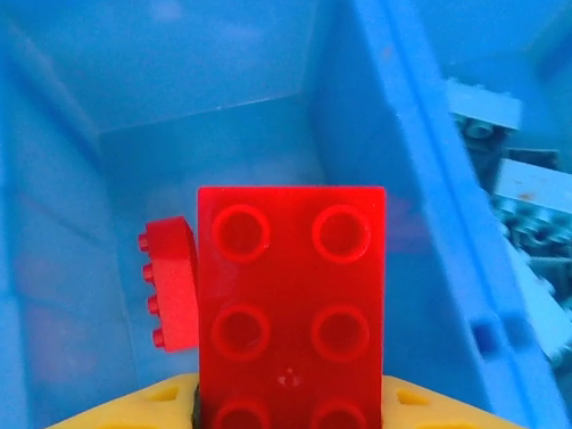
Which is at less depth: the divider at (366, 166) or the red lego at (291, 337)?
red lego
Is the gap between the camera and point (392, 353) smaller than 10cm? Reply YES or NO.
NO
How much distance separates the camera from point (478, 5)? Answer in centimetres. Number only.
24.1
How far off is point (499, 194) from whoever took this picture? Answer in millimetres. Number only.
210
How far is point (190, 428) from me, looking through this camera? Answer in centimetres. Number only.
6.6
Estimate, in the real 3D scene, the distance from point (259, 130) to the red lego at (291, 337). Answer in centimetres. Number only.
21.3
